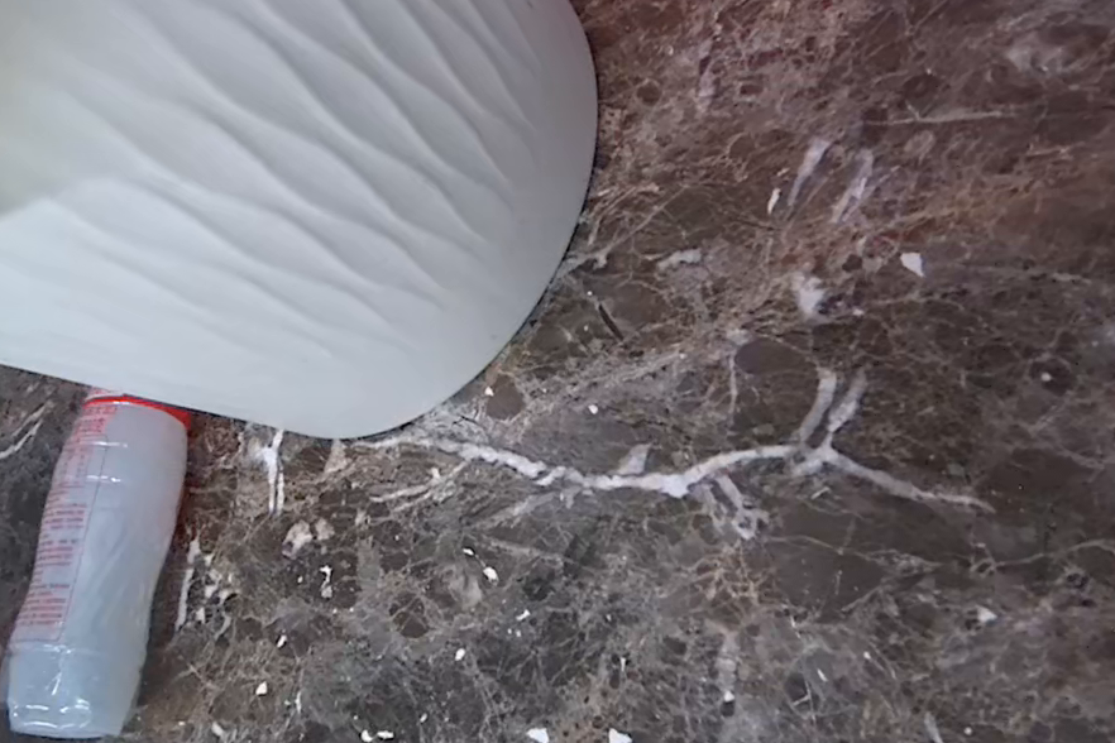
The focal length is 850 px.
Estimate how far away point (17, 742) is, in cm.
43.5
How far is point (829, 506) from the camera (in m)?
0.254
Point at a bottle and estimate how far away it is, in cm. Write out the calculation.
Position in the image: (95, 581)
Endpoints: (36, 555), (156, 584)
Apparent size = √((156 - 36)² + (584 - 555)²) = 123 px
Real size ≈ 5.1 cm
Depth = focal length × real size / apparent size = 850 × 5.1 / 123 = 35.2 cm
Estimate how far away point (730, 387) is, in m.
0.279
